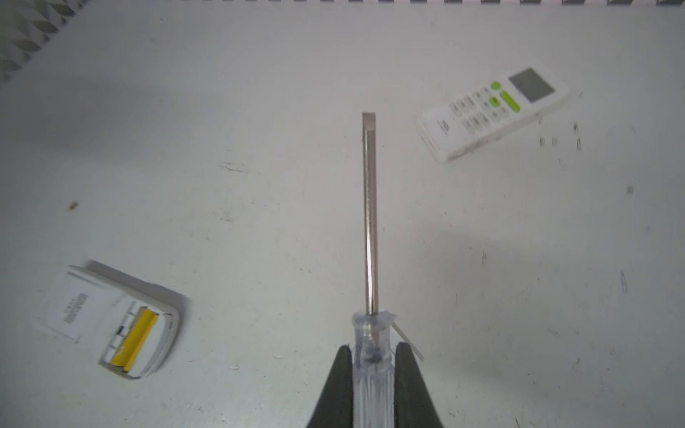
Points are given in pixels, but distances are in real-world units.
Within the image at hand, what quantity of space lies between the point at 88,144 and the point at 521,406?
1.823ft

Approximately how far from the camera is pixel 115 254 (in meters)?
0.25

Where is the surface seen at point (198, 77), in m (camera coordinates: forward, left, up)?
(0.346, 0.245, 0.202)

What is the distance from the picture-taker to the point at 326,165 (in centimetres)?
25.3

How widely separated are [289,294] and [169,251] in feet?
0.47

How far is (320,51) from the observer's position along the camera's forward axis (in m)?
0.33

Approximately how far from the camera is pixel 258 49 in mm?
350

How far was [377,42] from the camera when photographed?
31.6 cm

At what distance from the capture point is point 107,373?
0.21m

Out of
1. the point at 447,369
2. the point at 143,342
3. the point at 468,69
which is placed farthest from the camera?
the point at 468,69

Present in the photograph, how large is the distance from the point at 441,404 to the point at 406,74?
0.31m

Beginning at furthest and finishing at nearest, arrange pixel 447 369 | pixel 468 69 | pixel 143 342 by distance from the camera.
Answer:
1. pixel 468 69
2. pixel 143 342
3. pixel 447 369

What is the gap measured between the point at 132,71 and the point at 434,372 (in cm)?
57.2

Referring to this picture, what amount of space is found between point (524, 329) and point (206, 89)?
0.45 metres

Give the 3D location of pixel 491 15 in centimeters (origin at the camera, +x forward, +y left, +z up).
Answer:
(30.3, -15.8, 25.1)

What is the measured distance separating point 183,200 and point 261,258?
12.5cm

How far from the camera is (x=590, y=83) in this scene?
24.2 centimetres

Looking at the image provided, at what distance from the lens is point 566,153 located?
0.714ft

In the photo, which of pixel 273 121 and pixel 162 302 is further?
pixel 273 121

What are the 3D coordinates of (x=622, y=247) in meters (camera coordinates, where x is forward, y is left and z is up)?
(0.182, -0.197, -0.015)

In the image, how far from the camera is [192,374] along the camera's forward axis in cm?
19.7

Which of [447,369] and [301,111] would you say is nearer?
[447,369]

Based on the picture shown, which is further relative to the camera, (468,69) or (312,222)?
(468,69)
